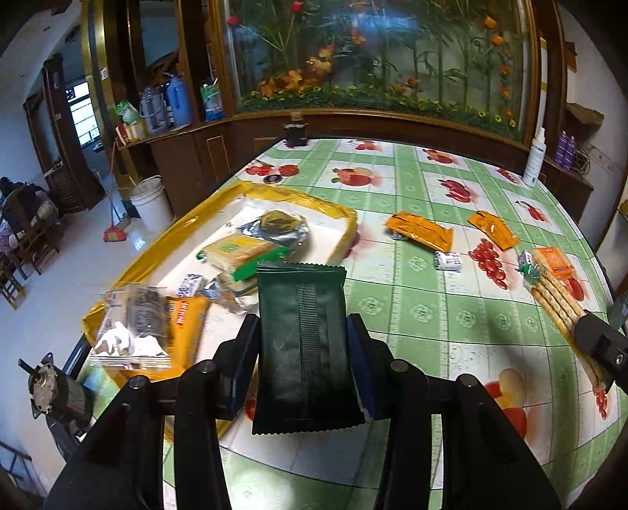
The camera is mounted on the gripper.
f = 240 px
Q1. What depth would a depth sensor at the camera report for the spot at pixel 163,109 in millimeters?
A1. About 1180mm.

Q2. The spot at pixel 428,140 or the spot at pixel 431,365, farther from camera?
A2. That would be the spot at pixel 428,140.

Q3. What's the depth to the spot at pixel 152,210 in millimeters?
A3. That's 1594mm.

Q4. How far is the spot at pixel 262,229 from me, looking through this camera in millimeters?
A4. The camera is 273mm from the spot at pixel 262,229.

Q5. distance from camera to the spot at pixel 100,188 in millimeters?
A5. The camera is 2547mm from the spot at pixel 100,188.

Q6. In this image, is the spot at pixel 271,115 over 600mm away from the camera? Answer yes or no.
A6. Yes.

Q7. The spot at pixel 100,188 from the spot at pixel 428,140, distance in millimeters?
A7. approx 3980mm

